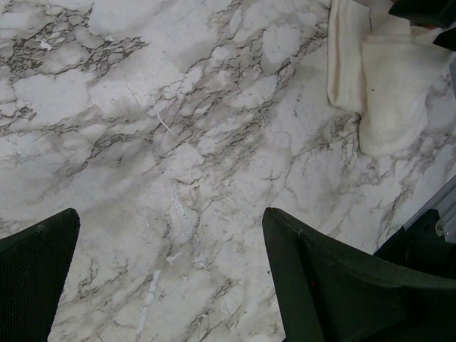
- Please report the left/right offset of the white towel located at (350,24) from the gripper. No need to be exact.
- 240 millimetres right.
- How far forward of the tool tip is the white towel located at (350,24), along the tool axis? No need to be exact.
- Around 359 millimetres forward.
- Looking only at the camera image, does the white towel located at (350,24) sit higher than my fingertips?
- Yes.
